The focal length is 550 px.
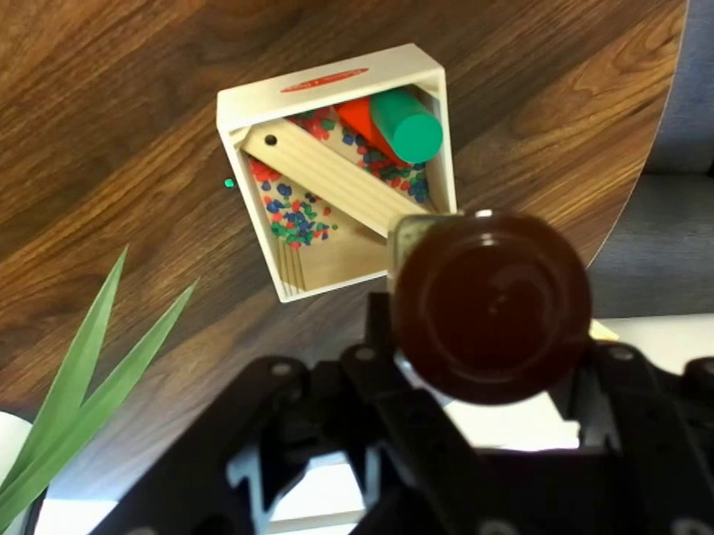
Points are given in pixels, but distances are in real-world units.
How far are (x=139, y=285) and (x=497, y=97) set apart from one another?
302 mm

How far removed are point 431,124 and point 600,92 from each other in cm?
18.4

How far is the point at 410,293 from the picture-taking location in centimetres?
12.4

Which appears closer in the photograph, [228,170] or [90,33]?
[90,33]

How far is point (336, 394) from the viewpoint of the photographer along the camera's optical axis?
117 mm

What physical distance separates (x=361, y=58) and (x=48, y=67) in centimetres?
18.8

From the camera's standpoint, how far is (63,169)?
0.360m

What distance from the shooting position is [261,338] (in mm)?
475

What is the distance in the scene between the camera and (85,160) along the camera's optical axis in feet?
1.178

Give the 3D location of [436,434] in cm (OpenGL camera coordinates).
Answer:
(1.3, -2.8, -9.1)

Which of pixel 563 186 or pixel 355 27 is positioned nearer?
pixel 355 27

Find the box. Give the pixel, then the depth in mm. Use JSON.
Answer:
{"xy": [400, 67], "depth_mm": 323}

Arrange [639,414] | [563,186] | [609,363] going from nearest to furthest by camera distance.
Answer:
1. [639,414]
2. [609,363]
3. [563,186]

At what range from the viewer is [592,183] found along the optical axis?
0.448 m

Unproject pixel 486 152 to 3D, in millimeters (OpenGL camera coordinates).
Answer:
(98, 87, -414)

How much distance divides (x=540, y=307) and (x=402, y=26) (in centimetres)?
28.1

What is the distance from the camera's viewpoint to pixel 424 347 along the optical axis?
0.411ft

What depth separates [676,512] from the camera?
71 mm
